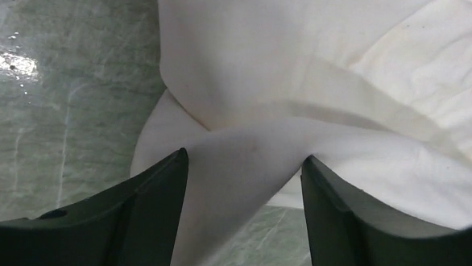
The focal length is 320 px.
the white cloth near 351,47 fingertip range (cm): 13.2
